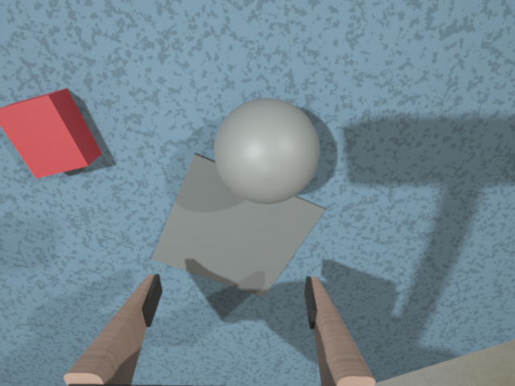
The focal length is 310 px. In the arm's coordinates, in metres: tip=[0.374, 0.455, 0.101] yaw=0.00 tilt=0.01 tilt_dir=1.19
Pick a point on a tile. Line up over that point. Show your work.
Tile: pixel (232, 232)
Going straight down, the gripper lands at: (236, 251)
Offset right in the image: about -0.002 m
Offset up in the image: about 0.013 m
Image right, in the arm's axes = (cos(yaw), sin(yaw)) = (cos(0.00), sin(0.00)) = (1.000, 0.000)
Image up, in the arm's axes = (-sin(yaw), cos(yaw)) = (0.000, 1.000)
Move = offset right * image right + offset up * image up = -0.002 * (1.000, 0.000) + 0.013 * (0.000, 1.000) = (-0.002, 0.013) m
Target = tip + move = (0.374, 0.455) + (-0.002, 0.013) = (0.372, 0.468) m
Distance to move = sqrt((-0.002)^2 + 0.013^2) = 0.013 m
Already lined up (within 0.02 m)? 0.013 < 0.02, so yes
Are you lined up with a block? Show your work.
Block: pixel (49, 133)
Going straight down, the gripper lands at: (236, 251)
Offset right in the image: about -0.071 m
Offset up in the image: about 0.068 m
Image right, in the arm's axes = (cos(yaw), sin(yaw)) = (cos(0.00), sin(0.00)) = (1.000, 0.000)
Image up, in the arm's axes = (-sin(yaw), cos(yaw)) = (0.000, 1.000)
Move = offset right * image right + offset up * image up = -0.071 * (1.000, 0.000) + 0.068 * (0.000, 1.000) = (-0.071, 0.068) m
Target = tip + move = (0.374, 0.455) + (-0.071, 0.068) = (0.303, 0.523) m
Distance to move = sqrt((-0.071)^2 + 0.068^2) = 0.098 m
Lined up (within 0.02 m)? 0.098 >= 0.02, so no
